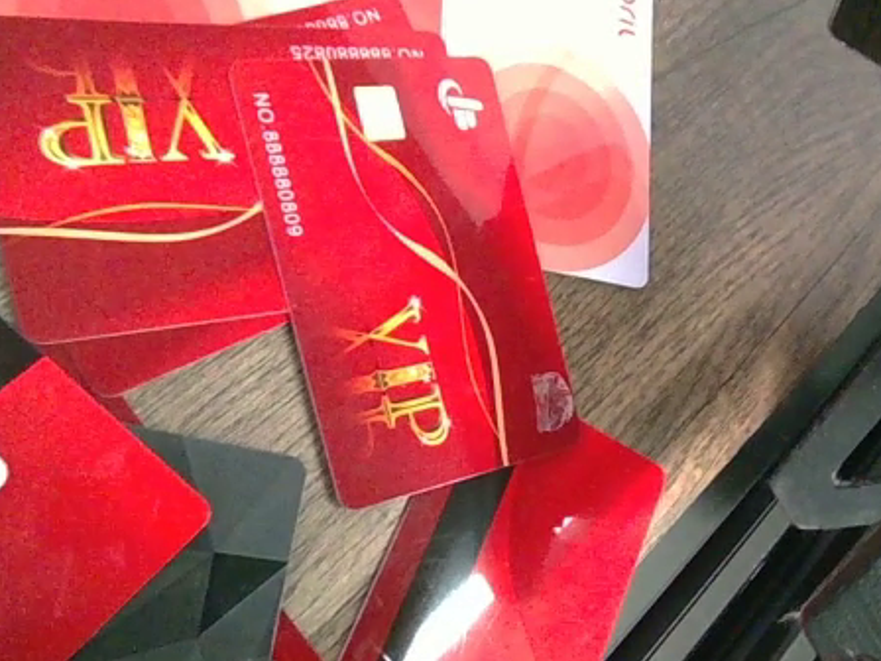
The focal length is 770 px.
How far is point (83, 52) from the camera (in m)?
0.130
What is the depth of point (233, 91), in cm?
14.0
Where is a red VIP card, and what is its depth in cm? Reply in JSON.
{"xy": [380, 156], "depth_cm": 15.2}
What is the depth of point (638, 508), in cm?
17.6
